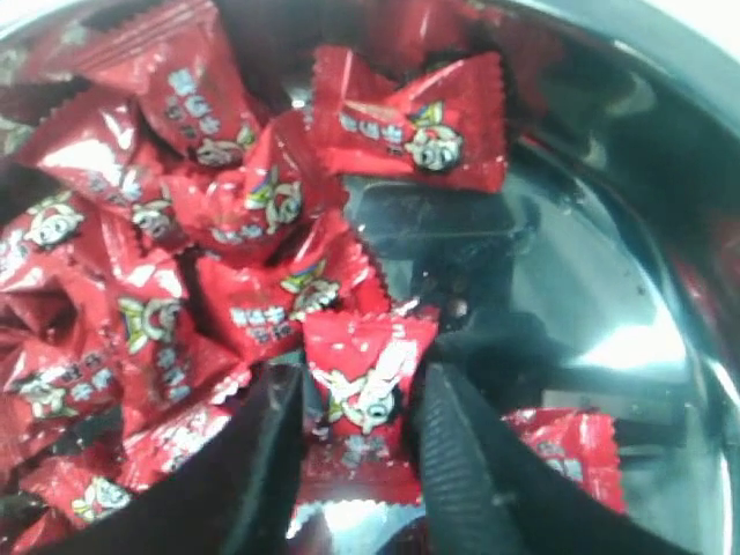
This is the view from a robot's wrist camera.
1. How far away from the viewer does the point at x=668, y=412 sit?
about 12.0 centimeters
2. Estimate the distance that separates the point at x=313, y=199 and the point at x=589, y=73.
about 5.6 centimeters
3. Checking: how far is the point at x=313, y=199 from my camera right now?
about 11.8 centimeters
4. Could you work out the distance between the point at x=133, y=49 and the point at x=526, y=80?
about 7.1 centimeters
5. What's the camera's distance to the point at x=589, y=73?
about 9.5 centimeters
